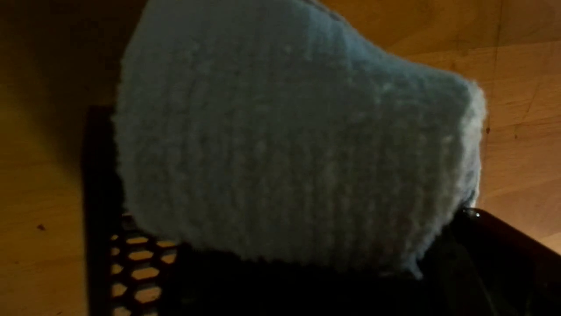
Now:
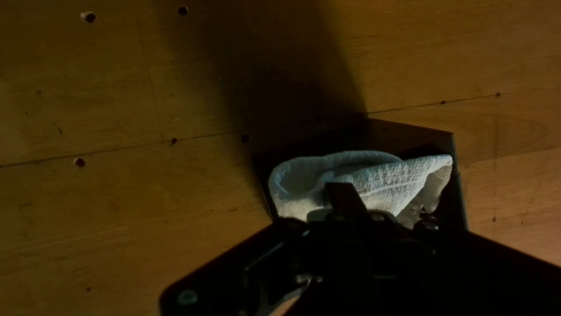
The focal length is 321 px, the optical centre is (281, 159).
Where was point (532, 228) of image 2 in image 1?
[524, 144]
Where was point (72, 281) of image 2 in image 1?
out of view
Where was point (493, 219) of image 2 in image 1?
[487, 130]
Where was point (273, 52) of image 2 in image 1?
out of view
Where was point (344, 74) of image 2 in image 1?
out of view
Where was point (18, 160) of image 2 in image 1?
out of view
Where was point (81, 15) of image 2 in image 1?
out of view
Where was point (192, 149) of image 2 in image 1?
out of view
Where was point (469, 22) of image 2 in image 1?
out of view
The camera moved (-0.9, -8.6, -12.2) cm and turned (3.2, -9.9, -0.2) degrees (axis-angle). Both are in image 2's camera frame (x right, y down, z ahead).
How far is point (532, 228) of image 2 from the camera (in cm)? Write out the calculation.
Same point in image 1: (524, 144)
Lens distortion: small
With the camera's turn undone = (524, 144) rotated by (-3.2, 9.9, 0.2) degrees = (625, 162)
Disparity in x = 625 - 532 = 93 px
Pixels from centre = 625 - 281 = 344 px
Depth = (focal length · move right - pixels from centre · move ahead) / disparity = (321 · (-0.9) - 344 · (-12.2)) / 93 = (-288.9 - (-4196.8)) / 93 = 3907.9 / 93 = 42.0 cm
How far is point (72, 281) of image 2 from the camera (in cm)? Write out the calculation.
Same point in image 1: out of view, so can't triangulate
Depth ≈ 33.0 cm
